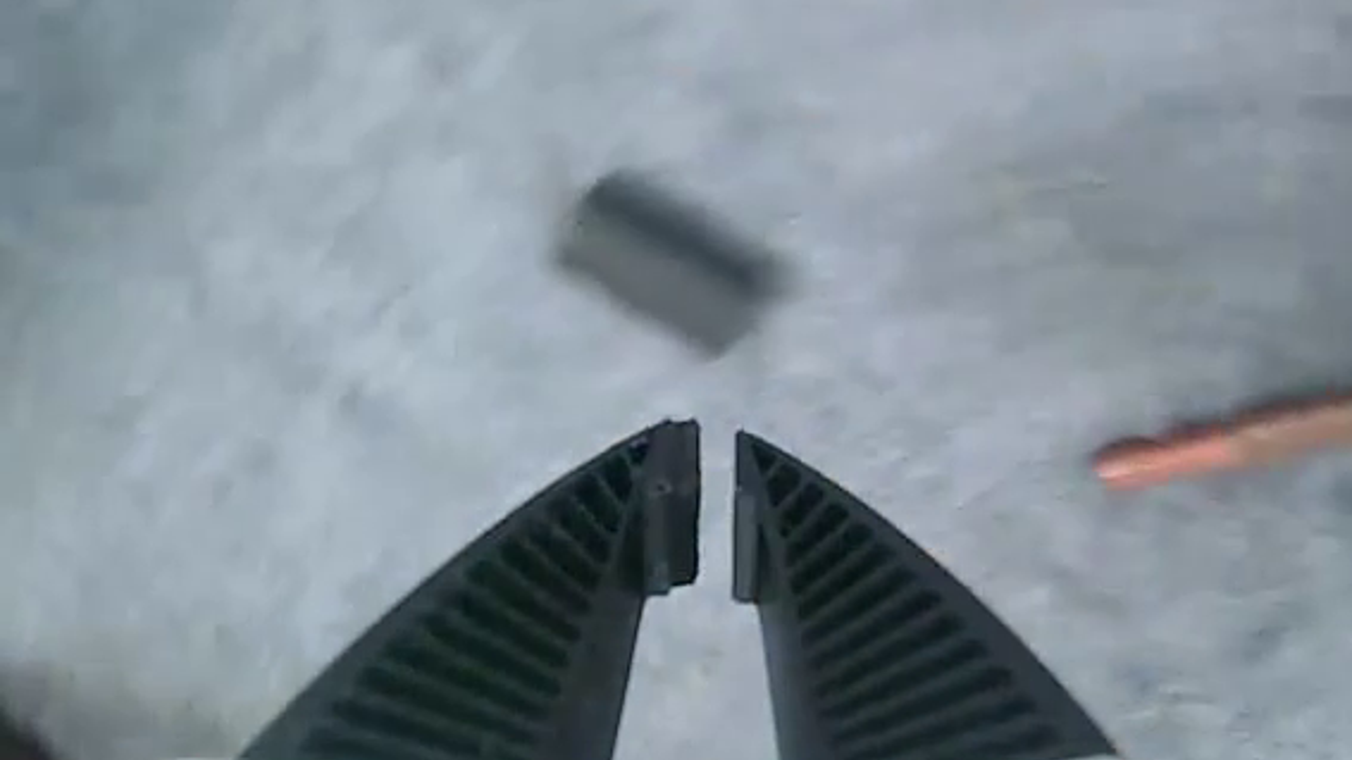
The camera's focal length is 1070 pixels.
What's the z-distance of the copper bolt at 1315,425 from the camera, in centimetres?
20.5 cm
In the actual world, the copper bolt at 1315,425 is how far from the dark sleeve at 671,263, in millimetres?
125 mm
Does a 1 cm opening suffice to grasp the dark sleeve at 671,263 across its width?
Nope
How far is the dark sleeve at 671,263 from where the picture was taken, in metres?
0.191 m
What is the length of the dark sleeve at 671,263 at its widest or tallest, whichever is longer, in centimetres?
4.0 cm
